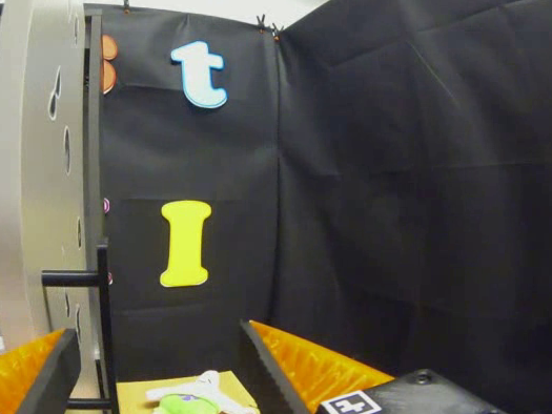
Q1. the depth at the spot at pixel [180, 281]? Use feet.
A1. 3.7 feet

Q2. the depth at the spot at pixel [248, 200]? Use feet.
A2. 4.2 feet

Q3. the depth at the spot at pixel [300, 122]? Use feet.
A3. 4.4 feet

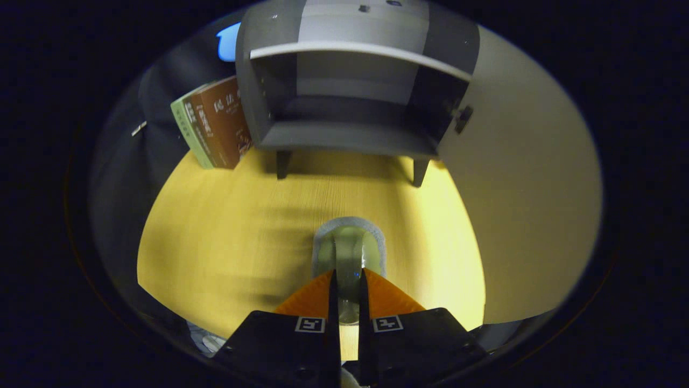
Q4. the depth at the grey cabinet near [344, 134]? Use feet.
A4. 0.9 feet

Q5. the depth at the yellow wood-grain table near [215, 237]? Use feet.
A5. 0.8 feet

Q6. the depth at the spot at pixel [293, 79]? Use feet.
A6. 1.0 feet

